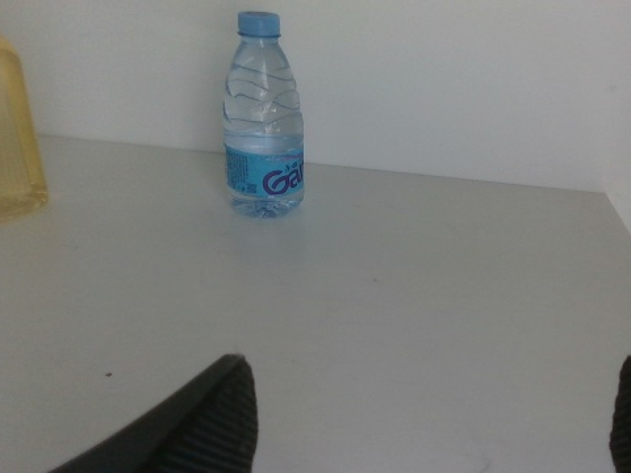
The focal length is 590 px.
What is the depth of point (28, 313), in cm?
37.5
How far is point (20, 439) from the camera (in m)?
0.284
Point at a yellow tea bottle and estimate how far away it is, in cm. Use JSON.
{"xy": [17, 192], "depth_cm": 48.9}
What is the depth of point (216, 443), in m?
0.097
